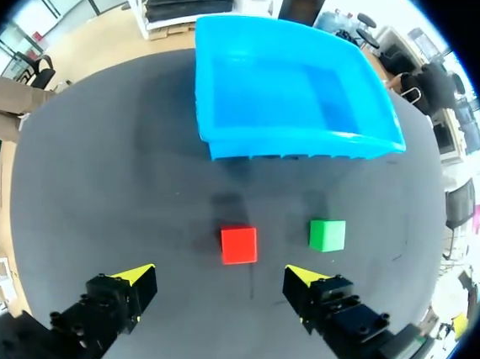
**If a robot asked for the item further left, in the camera's view, chose wrongly, which did it take, the green cube at pixel (328,233) or the red cube at pixel (238,239)?**
the green cube

**If this image were rotated 180 degrees, on which side of the red cube at pixel (238,239) would the green cube at pixel (328,233) be, right or left?**
left

